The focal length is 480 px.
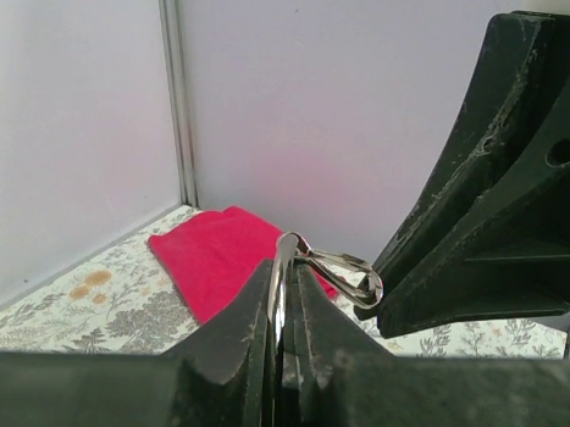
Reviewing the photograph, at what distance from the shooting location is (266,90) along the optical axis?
811 mm

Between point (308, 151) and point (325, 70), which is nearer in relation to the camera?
point (325, 70)

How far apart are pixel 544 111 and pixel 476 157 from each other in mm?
29

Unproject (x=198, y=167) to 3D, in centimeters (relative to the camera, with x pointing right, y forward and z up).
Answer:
(-17.7, 97.2, 9.3)

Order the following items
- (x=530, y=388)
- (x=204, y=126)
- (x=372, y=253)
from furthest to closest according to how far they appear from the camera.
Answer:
(x=204, y=126), (x=372, y=253), (x=530, y=388)

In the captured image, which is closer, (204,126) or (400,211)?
(400,211)

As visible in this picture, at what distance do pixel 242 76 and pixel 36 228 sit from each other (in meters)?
0.419

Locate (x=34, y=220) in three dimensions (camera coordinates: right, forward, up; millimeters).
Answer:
(-388, 735, -10)

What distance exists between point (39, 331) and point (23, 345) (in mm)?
30

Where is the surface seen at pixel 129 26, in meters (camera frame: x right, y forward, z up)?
(-0.258, 0.788, 0.312)

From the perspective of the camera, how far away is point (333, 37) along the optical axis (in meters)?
0.710

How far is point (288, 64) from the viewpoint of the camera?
0.768 m

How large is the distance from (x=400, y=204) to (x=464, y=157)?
60.8 cm

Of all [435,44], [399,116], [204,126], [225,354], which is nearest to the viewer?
[225,354]

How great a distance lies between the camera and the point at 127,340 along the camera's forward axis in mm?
634

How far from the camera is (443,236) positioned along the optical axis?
0.166 meters

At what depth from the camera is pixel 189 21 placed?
2.745 feet

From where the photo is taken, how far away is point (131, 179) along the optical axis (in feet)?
2.877

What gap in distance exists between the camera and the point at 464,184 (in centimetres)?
16.4

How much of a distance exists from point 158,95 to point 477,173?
0.802 m

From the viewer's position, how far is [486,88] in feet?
0.566

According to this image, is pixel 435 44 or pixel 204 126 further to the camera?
pixel 204 126

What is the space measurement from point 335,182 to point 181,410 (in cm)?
78.5
